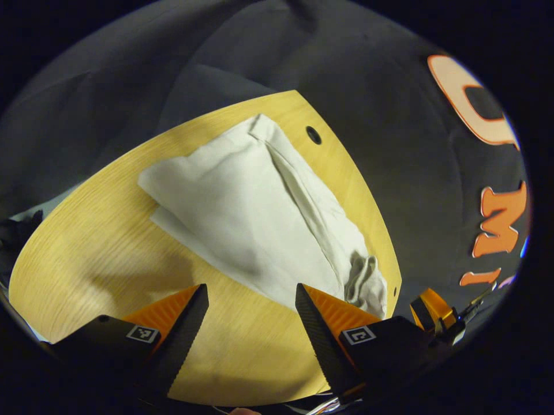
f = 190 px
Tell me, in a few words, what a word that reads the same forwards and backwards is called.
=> A palindrome
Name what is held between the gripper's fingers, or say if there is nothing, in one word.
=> Nothing
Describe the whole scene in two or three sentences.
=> A pale, folded piece of cloth lies on a light wood-coloured tabletop, seen through a wide fisheye lens. Two black and orange gripper fingers reach in from the bottom of the view. Dark fabric surrounds the table, with large orange-edged letters on the right.
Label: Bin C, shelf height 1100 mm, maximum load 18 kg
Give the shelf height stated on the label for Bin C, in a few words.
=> 1100 mm
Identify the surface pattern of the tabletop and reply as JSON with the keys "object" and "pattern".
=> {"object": "tabletop", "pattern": "wood grain"}
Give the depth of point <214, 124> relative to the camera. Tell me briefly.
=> Somewhere near 240 mm.
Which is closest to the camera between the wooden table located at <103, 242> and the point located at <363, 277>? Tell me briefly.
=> The wooden table is nearer.
